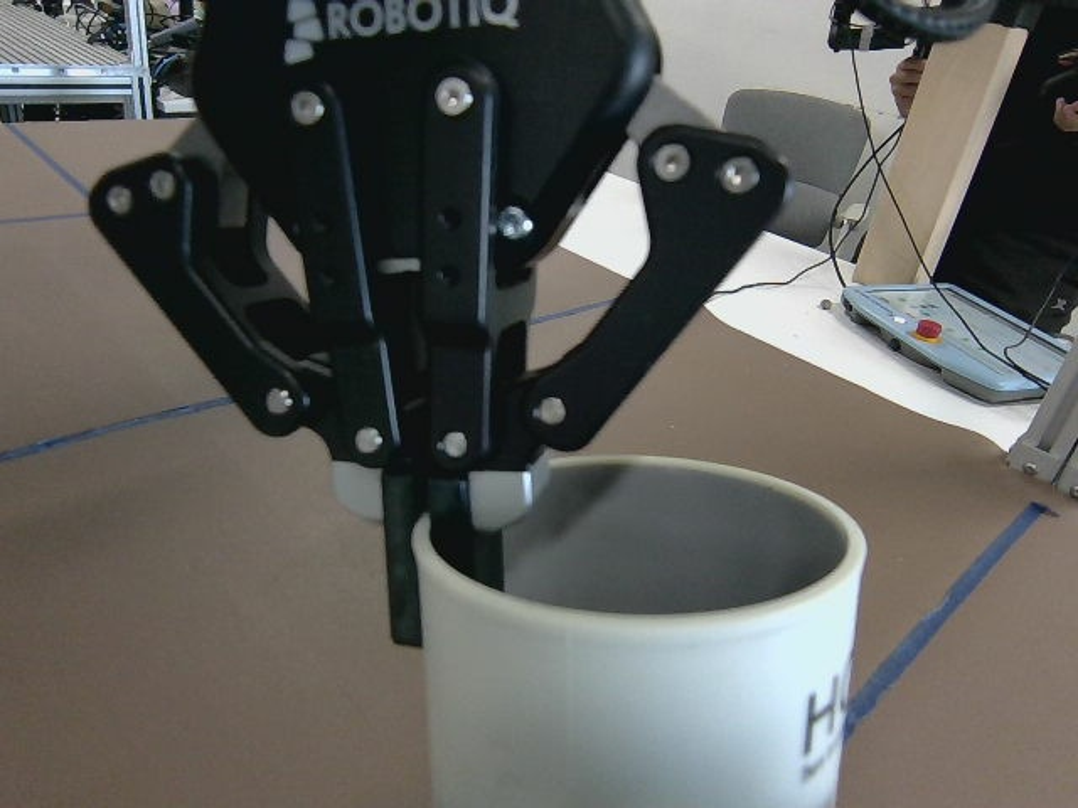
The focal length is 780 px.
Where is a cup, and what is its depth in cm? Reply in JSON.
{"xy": [657, 664], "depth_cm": 12.2}
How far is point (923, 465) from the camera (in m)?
0.572
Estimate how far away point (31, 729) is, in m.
0.301
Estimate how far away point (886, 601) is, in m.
0.438
